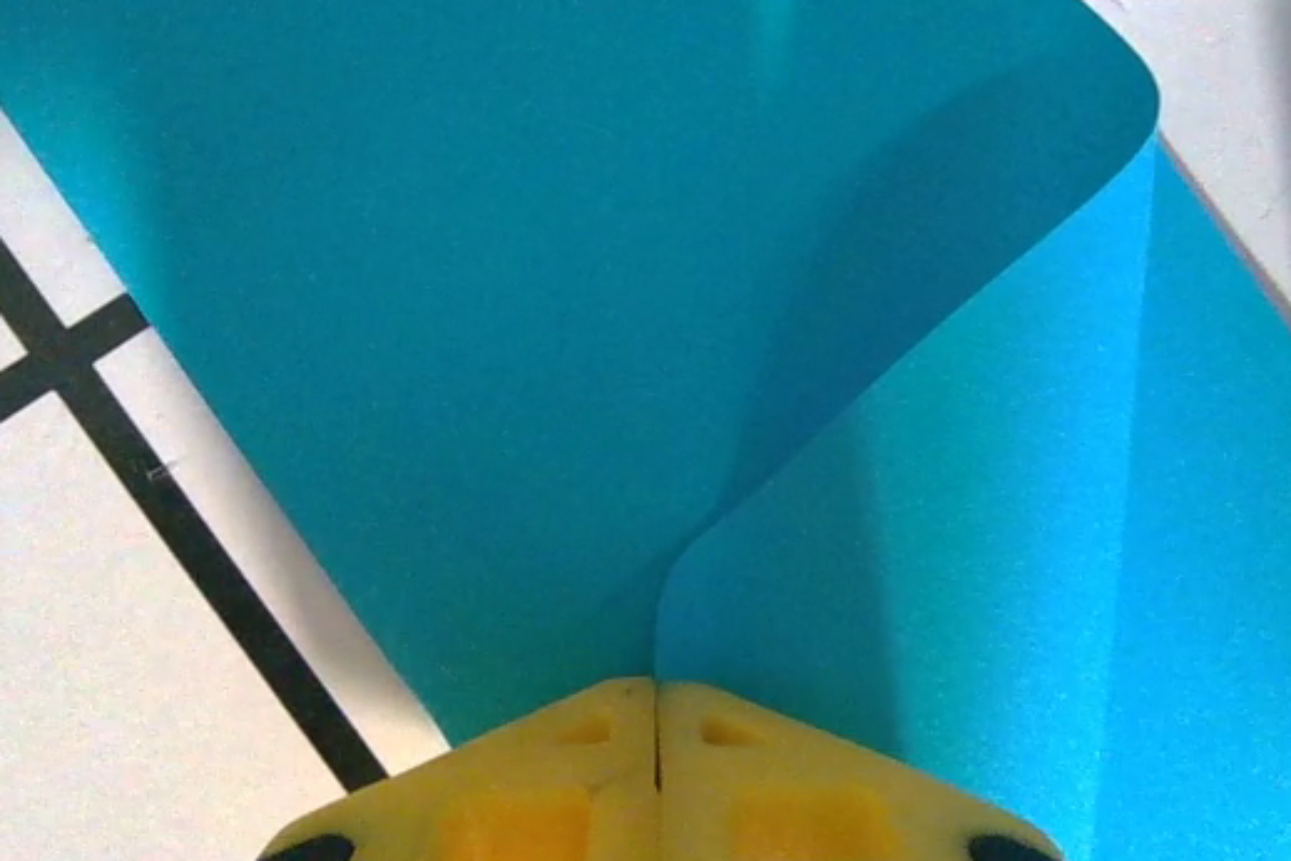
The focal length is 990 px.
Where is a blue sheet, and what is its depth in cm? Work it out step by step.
Location: (600, 170)
Edge pixels: (333, 579), (1111, 33)
Size in pixels = √((1111 − 333)² + (579 − 33)²) = 950 px
True size ≈ 10.1 cm
Distance from the camera = focal length × true size ÷ size in pixels = 990 × 10.1 ÷ 950 = 10.5 cm
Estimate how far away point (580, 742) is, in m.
0.079
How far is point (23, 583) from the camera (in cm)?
8.9
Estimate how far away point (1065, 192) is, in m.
0.106
